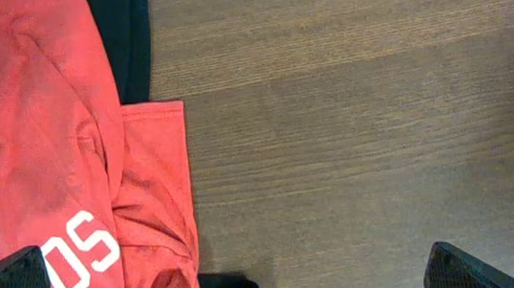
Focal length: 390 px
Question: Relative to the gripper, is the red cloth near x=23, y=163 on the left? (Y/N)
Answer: Y

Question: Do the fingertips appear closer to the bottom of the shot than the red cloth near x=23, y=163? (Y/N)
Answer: Y

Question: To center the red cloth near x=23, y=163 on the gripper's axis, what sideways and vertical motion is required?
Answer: 18.9 centimetres to the left, 10.6 centimetres down

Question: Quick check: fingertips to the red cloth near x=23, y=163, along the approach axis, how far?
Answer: 22.0 centimetres

